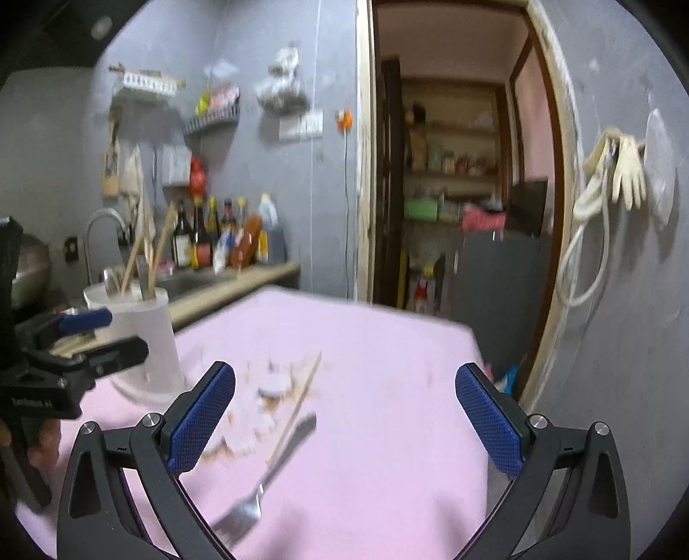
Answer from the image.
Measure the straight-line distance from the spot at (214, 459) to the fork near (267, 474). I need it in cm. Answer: approx. 5.3 centimetres
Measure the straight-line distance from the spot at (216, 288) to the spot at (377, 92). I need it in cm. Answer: approx. 83.2 centimetres
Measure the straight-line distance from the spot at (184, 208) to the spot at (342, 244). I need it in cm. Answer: approx. 63.5 centimetres
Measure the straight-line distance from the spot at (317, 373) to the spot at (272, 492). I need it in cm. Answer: approx. 18.0 centimetres
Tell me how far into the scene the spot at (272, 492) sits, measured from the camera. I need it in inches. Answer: approx. 6.3 inches
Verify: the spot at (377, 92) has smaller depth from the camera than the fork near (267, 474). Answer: no
